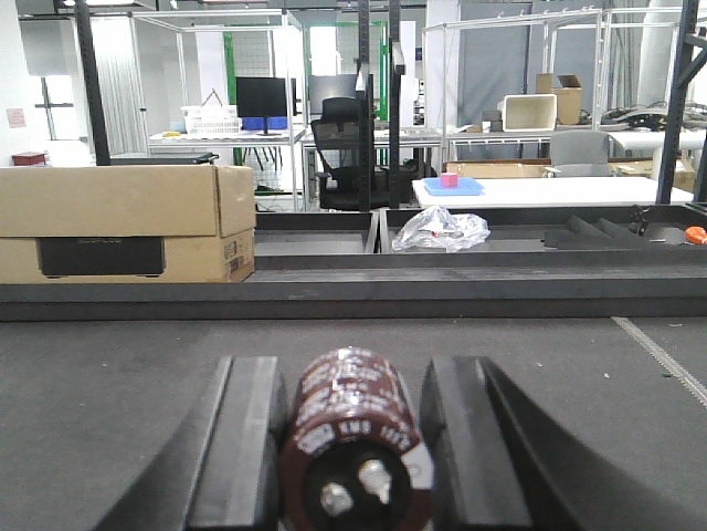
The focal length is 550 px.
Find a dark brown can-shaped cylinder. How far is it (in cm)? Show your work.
Pixel: (354, 426)
Edges: (286, 439), (422, 439)
Apparent span = 422 - 286 = 136 px
Real span ≈ 2.4 cm
Depth = focal length * real span / apparent span = 550 * 2.4 / 136 = 9.7 cm
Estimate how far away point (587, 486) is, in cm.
7.2
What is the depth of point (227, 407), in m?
0.09
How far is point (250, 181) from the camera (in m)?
1.14
